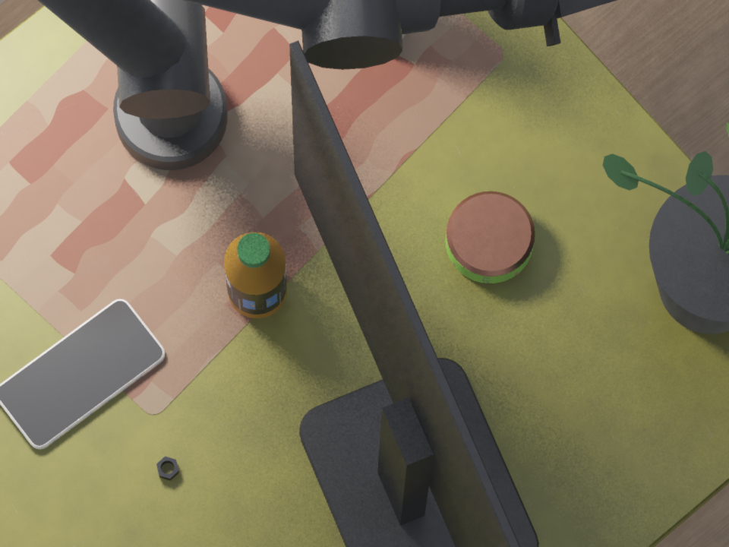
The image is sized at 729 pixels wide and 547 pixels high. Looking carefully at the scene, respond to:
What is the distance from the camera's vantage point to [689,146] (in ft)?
13.22

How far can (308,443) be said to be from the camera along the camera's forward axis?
3032 millimetres

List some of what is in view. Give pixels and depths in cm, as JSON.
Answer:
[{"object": "phone", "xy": [80, 374], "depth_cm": 304.9}, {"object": "can", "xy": [490, 237], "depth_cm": 306.2}]

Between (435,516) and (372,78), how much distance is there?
0.44m

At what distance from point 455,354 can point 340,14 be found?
0.51 meters

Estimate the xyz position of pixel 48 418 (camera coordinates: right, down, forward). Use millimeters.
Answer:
(-300, 137, 3037)

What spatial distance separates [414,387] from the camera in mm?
2714

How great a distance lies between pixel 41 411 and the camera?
9.969 feet

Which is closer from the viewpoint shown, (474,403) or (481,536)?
(481,536)

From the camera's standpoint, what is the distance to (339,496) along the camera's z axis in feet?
9.90

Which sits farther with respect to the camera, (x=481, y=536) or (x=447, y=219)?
(x=447, y=219)

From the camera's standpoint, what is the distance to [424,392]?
8.726ft

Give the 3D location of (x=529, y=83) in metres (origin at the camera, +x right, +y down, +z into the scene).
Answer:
(0.162, -0.187, 3.141)

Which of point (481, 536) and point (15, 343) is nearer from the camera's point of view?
point (481, 536)

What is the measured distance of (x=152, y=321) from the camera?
10.077ft

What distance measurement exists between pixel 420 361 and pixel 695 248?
17.96 inches

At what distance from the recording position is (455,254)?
10.036 ft

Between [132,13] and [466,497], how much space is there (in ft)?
1.72
